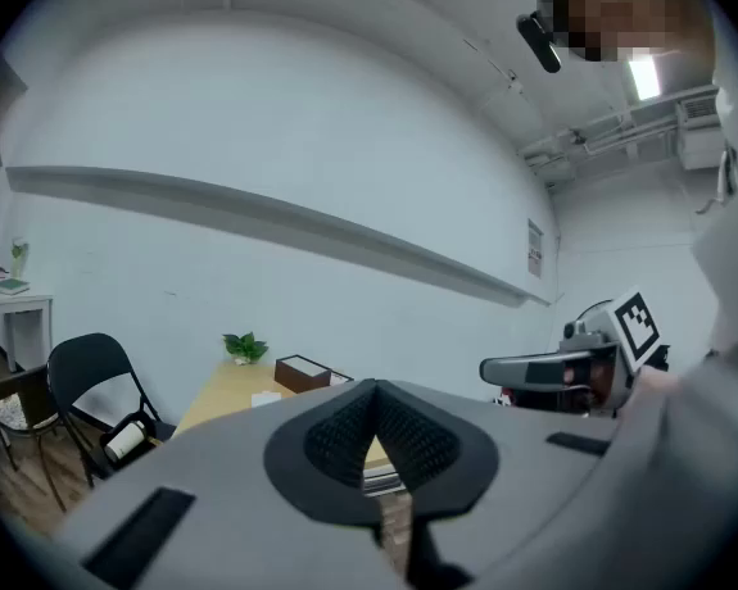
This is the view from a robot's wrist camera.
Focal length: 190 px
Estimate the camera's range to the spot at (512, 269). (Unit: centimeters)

145.3 centimeters

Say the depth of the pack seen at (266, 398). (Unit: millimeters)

515 millimeters

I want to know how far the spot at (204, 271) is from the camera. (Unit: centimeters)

76.1 centimeters

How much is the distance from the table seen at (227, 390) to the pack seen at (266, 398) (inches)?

8.7 inches

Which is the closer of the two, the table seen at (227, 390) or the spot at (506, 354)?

the table seen at (227, 390)

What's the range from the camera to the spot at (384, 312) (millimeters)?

1134 millimeters

